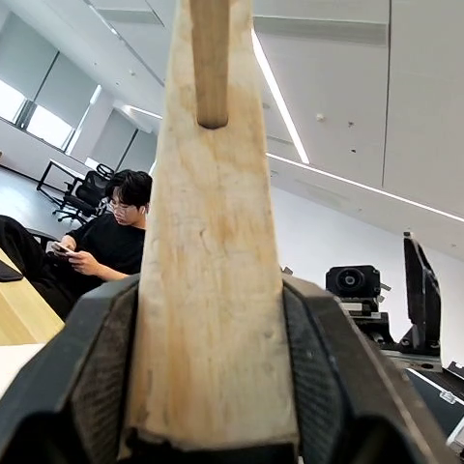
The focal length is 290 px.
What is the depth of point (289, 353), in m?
0.076
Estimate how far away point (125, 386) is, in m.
0.074
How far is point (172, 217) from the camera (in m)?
0.093
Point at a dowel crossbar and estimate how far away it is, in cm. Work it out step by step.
Location: (210, 58)
Opposite edges: (193, 64), (228, 64)
Size in the image = 228 - 193 = 35 px
Actual size ≈ 1.1 cm
Depth = focal length · actual size / size in the image = 290 · 1.1 / 35 = 9.1 cm
